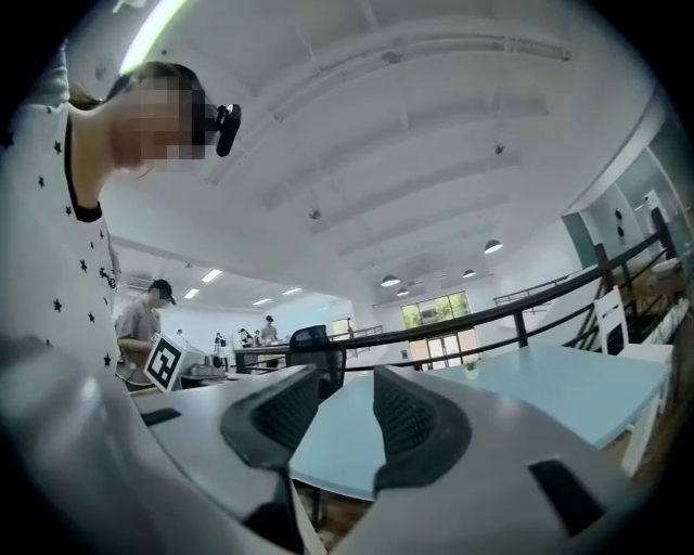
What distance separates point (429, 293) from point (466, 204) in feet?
10.859

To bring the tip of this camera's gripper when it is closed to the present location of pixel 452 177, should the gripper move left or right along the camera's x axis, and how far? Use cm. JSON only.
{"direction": "right", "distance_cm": 231.9}

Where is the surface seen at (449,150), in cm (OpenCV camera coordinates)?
(191.5, -250.1, 227.0)

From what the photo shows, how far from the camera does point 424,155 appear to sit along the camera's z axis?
2.411 m

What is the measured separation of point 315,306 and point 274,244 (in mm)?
3123

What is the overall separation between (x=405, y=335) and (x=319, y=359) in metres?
0.609

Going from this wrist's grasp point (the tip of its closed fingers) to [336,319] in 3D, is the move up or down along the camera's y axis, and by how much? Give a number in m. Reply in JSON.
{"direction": "down", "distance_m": 1.194}

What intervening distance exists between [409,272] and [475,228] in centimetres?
297.6

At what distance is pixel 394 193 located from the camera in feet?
10.763

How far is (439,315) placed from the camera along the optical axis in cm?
569.3

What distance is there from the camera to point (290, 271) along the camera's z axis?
3404mm

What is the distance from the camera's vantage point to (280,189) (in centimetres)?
258.4

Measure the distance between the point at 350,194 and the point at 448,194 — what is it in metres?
2.469

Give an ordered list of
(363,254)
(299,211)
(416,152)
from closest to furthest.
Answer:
(416,152) → (299,211) → (363,254)

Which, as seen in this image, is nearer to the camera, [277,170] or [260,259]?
[277,170]

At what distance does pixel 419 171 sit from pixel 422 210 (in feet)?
4.347

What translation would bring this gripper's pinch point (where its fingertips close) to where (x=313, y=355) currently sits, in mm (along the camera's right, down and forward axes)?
(-228, 453, 988)

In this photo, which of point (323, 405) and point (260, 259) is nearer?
point (323, 405)

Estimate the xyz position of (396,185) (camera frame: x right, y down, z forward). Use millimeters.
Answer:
(1055, -2097, 3139)

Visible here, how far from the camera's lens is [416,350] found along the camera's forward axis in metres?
7.034

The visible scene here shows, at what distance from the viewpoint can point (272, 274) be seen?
9.718 feet

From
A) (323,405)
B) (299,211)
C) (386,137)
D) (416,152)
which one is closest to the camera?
(323,405)

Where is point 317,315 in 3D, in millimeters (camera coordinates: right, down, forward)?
(-1045, 1136, 5607)

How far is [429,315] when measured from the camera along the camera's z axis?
19.067 ft

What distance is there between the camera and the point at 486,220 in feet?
13.860

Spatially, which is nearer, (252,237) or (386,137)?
(386,137)

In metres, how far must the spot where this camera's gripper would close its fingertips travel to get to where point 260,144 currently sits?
2.554
